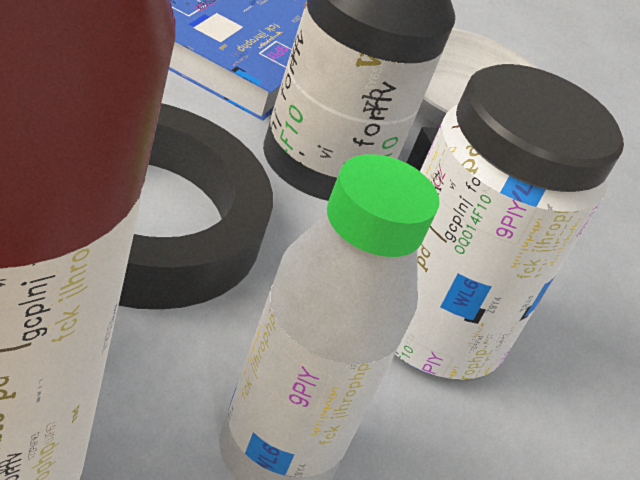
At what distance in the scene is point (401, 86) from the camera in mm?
437

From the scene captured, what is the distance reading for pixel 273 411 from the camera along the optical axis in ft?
1.035

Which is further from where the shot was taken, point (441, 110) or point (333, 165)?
point (441, 110)

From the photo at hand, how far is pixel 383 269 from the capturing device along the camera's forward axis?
0.920ft

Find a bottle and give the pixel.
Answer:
(330, 325)

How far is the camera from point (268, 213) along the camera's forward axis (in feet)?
1.371

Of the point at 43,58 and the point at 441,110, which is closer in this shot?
the point at 43,58

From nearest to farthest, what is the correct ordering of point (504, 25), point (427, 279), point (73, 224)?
1. point (73, 224)
2. point (427, 279)
3. point (504, 25)

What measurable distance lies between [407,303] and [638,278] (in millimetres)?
250

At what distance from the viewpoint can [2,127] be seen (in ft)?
0.529

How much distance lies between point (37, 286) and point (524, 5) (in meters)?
0.587

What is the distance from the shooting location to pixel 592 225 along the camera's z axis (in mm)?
526

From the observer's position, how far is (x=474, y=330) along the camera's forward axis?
383mm

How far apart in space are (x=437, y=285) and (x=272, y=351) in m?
0.093

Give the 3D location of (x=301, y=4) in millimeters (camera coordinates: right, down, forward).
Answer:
(-11, -139, 577)

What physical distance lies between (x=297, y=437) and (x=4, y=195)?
0.561ft

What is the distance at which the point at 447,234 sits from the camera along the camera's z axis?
36.2cm

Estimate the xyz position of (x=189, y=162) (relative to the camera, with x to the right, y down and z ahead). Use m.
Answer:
(-0.060, -0.036, 0.451)
